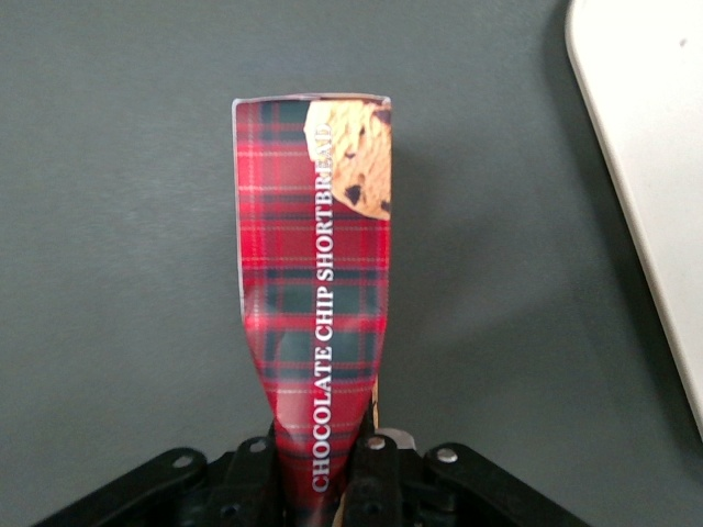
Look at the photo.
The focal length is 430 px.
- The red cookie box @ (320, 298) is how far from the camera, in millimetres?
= 105
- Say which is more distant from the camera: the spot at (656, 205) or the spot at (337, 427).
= spot at (656, 205)
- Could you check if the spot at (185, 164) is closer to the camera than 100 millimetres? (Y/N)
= N
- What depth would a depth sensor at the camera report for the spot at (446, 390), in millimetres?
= 202
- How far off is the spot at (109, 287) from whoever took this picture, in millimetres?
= 200
